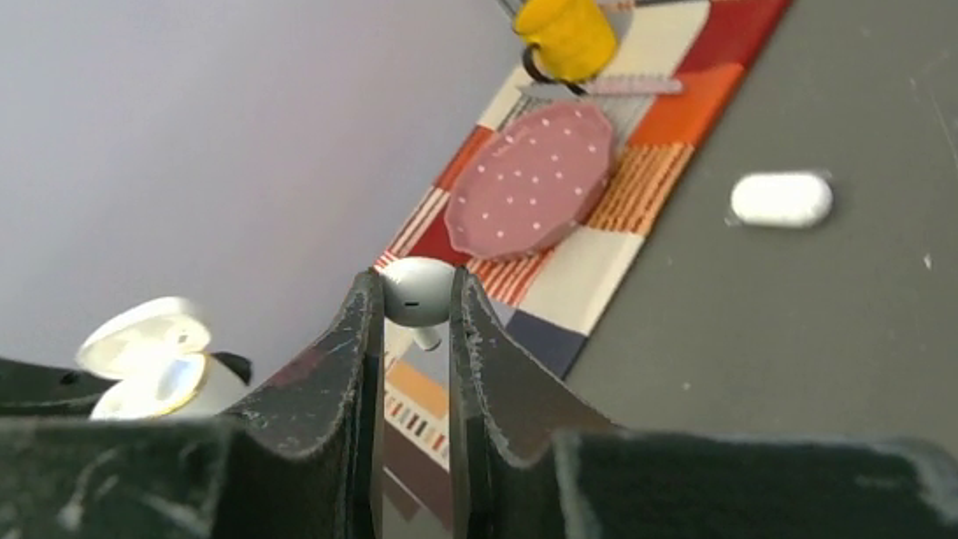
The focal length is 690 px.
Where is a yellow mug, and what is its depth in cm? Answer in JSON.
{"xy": [565, 27], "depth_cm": 71.4}
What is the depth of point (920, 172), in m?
0.439
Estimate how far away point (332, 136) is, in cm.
79.3
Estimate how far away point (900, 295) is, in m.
0.398
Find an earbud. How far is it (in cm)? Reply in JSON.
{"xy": [416, 281], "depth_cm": 14.8}
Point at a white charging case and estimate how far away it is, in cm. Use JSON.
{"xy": [151, 348], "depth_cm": 23.5}
